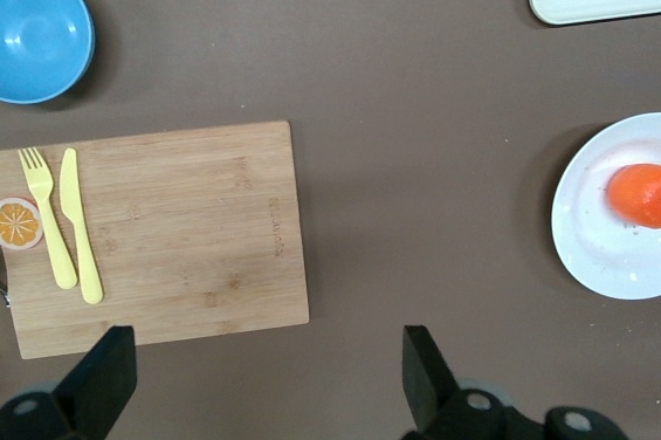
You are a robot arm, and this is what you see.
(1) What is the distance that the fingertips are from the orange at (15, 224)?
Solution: 16.9 inches.
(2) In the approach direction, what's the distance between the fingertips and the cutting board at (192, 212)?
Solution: Close to 13.1 inches.
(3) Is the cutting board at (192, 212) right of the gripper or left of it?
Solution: My answer: left.
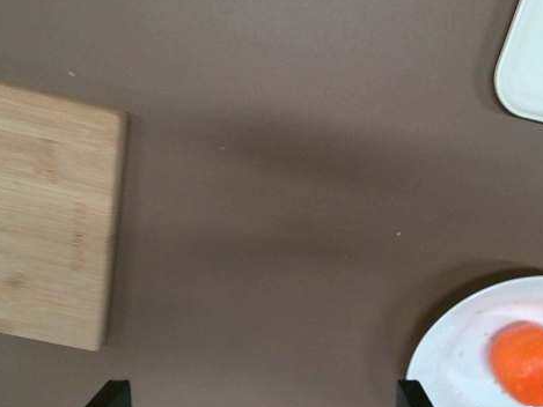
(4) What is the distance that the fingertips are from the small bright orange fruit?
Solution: 12.1 inches.
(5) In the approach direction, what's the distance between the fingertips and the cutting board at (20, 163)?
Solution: Close to 8.5 inches.
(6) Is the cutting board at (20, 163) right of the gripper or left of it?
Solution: My answer: left.
